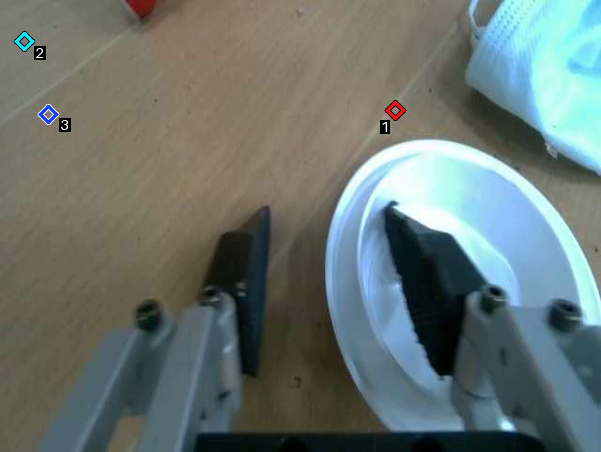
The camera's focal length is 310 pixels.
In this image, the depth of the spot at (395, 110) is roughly 17cm.
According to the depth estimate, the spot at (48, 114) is 16cm from the camera.
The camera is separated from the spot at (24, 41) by 18cm.
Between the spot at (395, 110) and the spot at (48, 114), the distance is 19cm.
